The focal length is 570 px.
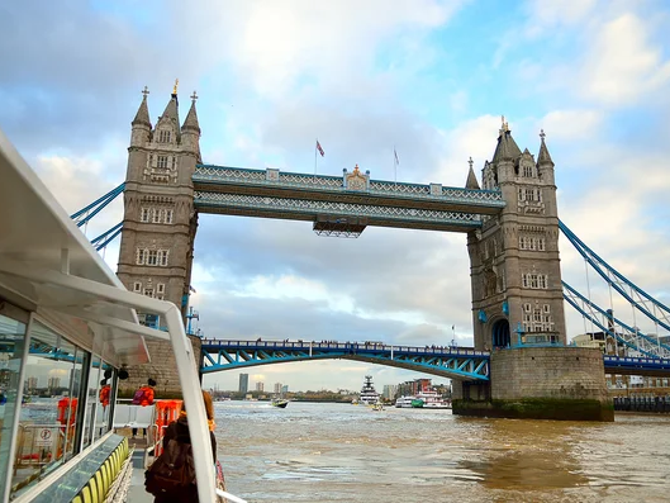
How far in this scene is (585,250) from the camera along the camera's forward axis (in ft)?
167

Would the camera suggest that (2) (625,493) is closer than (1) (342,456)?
Yes

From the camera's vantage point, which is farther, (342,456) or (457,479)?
(342,456)

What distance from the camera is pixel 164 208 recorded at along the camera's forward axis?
1634 inches

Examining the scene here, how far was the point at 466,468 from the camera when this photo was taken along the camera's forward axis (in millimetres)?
13846

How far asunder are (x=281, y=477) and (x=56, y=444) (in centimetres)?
735

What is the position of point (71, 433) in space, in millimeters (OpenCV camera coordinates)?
(-2801, 1938, 5961)

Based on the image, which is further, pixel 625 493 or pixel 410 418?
pixel 410 418

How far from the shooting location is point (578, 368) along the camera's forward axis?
4134 centimetres

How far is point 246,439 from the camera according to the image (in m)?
22.2

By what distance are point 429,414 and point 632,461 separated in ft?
163

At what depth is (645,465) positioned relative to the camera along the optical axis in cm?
1483

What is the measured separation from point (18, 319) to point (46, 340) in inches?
32.6

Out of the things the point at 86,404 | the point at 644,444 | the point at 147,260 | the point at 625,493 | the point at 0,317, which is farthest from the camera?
the point at 147,260

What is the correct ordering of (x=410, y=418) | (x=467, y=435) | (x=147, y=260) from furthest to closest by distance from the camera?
(x=410, y=418) > (x=147, y=260) > (x=467, y=435)

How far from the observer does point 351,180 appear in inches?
1760

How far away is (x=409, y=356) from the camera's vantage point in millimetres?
45954

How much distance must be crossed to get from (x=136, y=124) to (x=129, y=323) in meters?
41.4

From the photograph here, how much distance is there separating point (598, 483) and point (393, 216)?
35.1 meters

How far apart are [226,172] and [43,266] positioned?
40651 mm

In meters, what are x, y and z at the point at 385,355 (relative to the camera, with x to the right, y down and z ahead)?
(4.05, 8.30, 45.26)

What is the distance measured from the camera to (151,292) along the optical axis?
39.8m

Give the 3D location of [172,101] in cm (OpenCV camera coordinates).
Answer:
(-1305, -1203, 4525)
